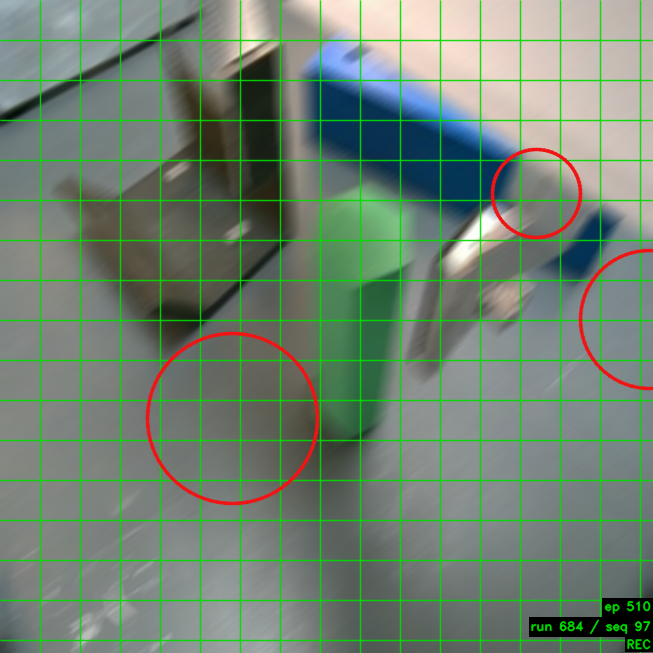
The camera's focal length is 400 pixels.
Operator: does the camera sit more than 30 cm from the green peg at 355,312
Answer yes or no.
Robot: No.
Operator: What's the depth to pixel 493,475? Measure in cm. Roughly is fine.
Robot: 21
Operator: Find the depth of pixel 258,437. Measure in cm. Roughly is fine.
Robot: 22
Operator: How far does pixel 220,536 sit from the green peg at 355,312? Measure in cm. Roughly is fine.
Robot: 12
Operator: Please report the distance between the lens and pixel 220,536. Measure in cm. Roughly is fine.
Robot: 20
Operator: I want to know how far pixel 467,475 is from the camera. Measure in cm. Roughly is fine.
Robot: 21
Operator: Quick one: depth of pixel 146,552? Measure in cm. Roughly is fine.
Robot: 20
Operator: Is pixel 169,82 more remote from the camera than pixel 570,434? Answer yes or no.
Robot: Yes.
